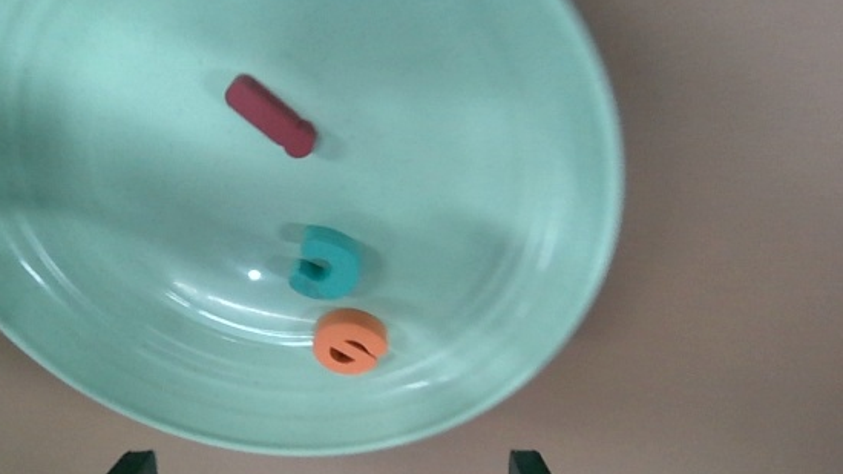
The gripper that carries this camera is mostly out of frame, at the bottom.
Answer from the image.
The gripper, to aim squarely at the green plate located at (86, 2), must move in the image up.
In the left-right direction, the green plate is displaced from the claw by 64 millimetres to the left.
